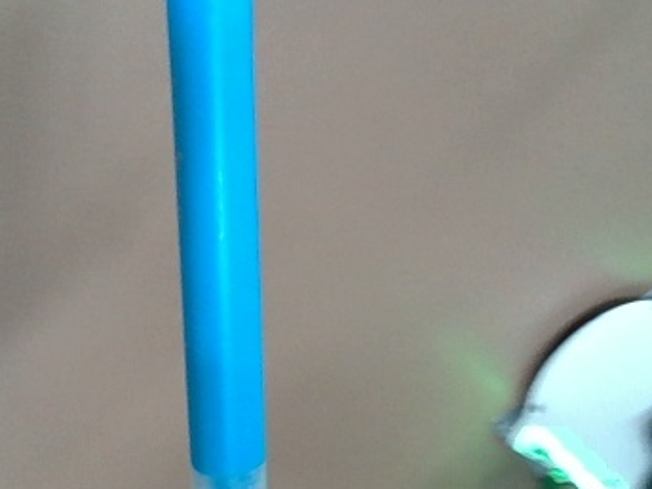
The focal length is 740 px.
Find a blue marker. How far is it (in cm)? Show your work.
Location: (210, 6)
Opposite edges: (183, 290), (259, 287)
Span in pixels = √((259 - 183)² + (290 - 287)²) = 76 px
Physical span ≈ 1.3 cm
Depth = focal length · physical span / span in pixels = 740 · 1.3 / 76 = 12.7 cm
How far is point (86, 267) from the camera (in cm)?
36.7
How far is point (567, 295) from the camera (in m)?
0.546
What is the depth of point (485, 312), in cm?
51.8
